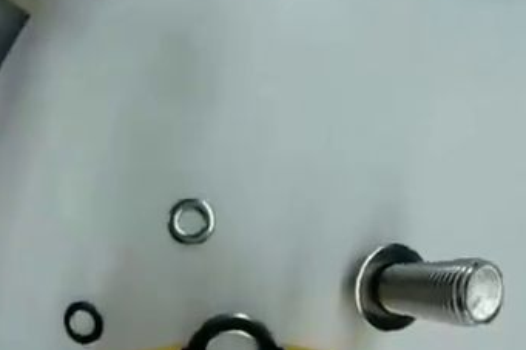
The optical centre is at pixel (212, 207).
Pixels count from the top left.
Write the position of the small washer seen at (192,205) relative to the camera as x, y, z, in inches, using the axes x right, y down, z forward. (-0.4, 0.0, 5.4)
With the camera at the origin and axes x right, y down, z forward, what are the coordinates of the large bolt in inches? (2.5, 1.1, 3.9)
